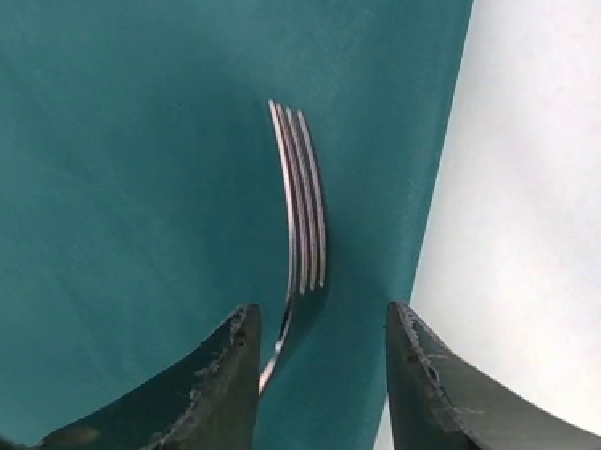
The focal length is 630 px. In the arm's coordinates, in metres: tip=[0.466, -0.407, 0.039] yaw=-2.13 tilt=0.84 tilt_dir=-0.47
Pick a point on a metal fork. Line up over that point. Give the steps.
Metal fork: pixel (301, 200)
Spot straight below the gripper: (330, 304)
Offset right in the image: about -0.007 m
Offset up in the image: about 0.029 m
Image right, in the arm's axes = (cos(yaw), sin(yaw)) = (cos(-2.13), sin(-2.13)) = (-0.531, -0.848)
Image up, in the arm's axes = (-sin(yaw), cos(yaw)) = (0.848, -0.531)
Move = offset right * image right + offset up * image up = -0.007 * (-0.531, -0.848) + 0.029 * (0.848, -0.531) = (0.028, -0.009) m
New position = tip + move = (0.466, -0.407) + (0.028, -0.009) = (0.494, -0.416) m
Distance to move = sqrt(0.028^2 + (-0.009)^2) = 0.029 m
Lined up before the move (within 0.02 m)? 0.029 >= 0.02, so no
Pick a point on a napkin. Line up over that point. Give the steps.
Napkin: pixel (50, 172)
Spot straight below the gripper: (330, 304)
Offset right in the image: about -0.080 m
Offset up in the image: about 0.037 m
Image right, in the arm's axes = (cos(yaw), sin(yaw)) = (cos(-2.13), sin(-2.13)) = (-0.531, -0.848)
Image up, in the arm's axes = (-sin(yaw), cos(yaw)) = (0.848, -0.531)
Move = offset right * image right + offset up * image up = -0.080 * (-0.531, -0.848) + 0.037 * (0.848, -0.531) = (0.074, 0.048) m
New position = tip + move = (0.466, -0.407) + (0.074, 0.048) = (0.540, -0.359) m
Distance to move = sqrt(0.074^2 + 0.048^2) = 0.088 m
Lined up before the move (within 0.02 m)? 0.088 >= 0.02, so no
